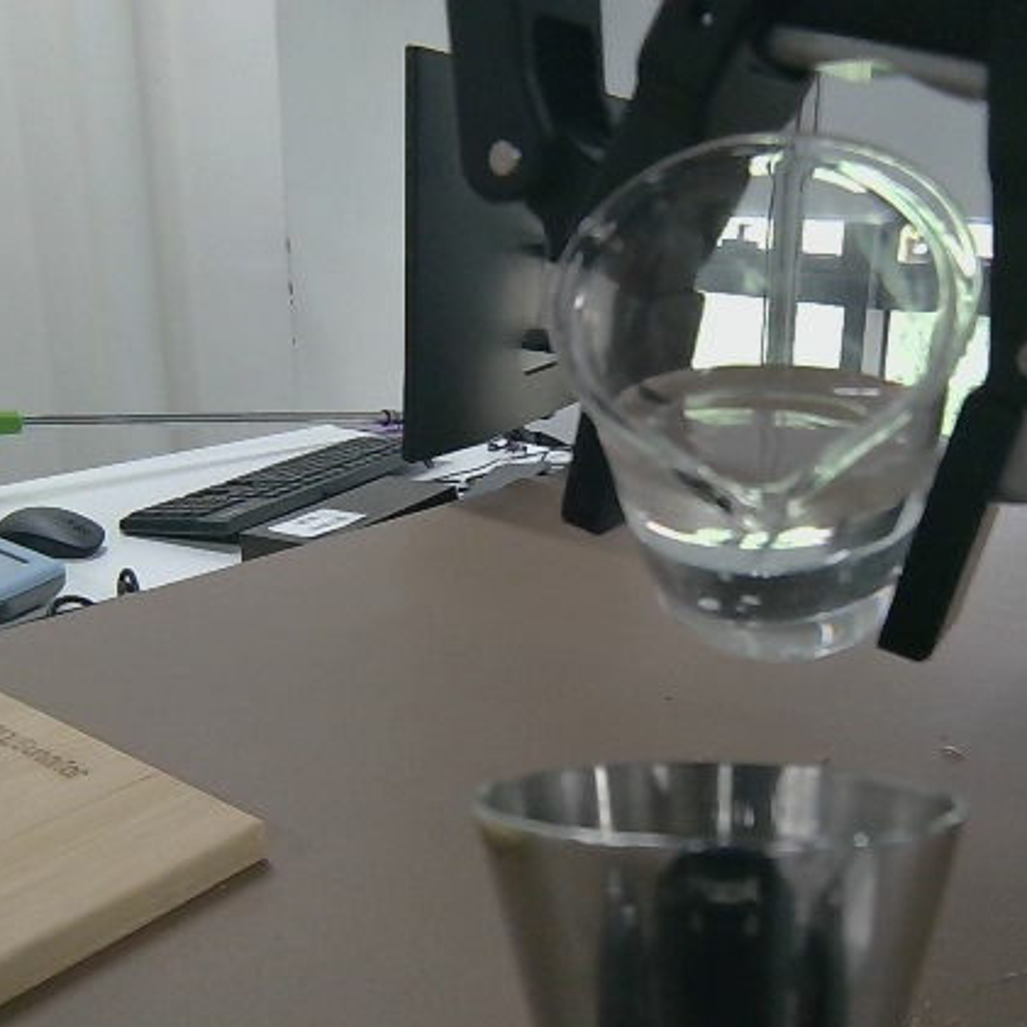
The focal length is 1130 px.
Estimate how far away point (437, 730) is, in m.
0.550
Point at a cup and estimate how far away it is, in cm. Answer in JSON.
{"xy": [764, 306], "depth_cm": 14.8}
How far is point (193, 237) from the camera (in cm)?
239.3
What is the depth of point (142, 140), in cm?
239.3
